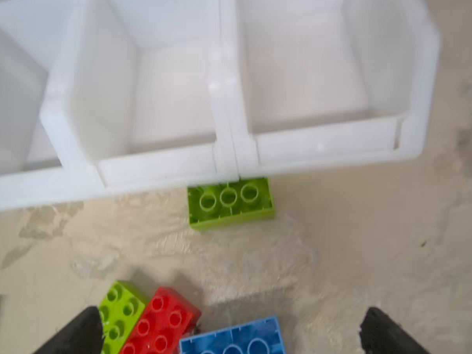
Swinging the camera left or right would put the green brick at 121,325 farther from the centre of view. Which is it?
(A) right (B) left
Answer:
(A) right
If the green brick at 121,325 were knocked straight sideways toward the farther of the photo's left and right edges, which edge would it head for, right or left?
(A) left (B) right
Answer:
(B) right
